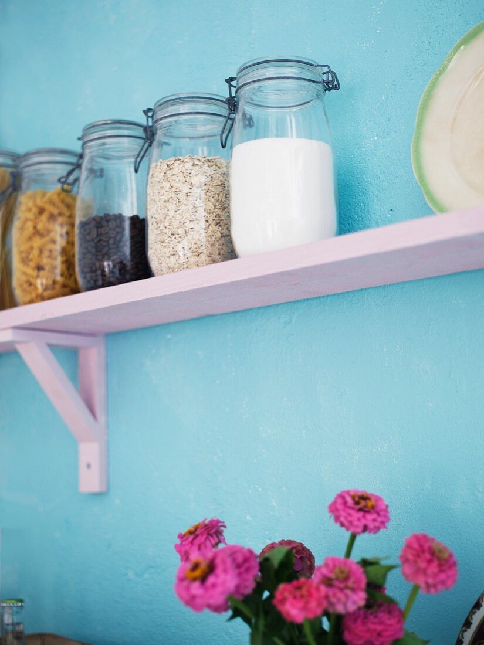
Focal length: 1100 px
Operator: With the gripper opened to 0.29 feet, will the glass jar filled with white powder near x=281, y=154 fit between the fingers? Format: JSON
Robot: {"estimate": false}
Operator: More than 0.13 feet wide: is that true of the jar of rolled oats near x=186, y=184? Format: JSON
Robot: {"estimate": true}
